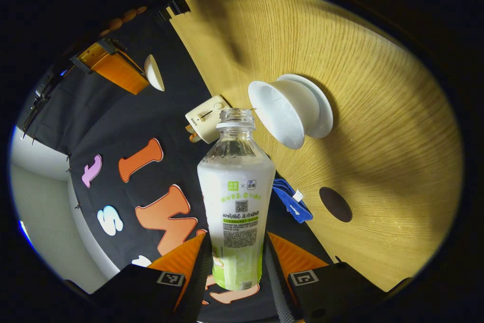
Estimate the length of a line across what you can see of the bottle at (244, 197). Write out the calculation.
True size ~ 4.6 cm
Endpoints: (204, 204), (270, 194)
Size in the image = sqrt((270 - 204)**2 + (204 - 194)**2) = 67 px
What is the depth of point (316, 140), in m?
0.171
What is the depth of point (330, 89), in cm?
9.1
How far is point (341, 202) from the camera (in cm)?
20.1
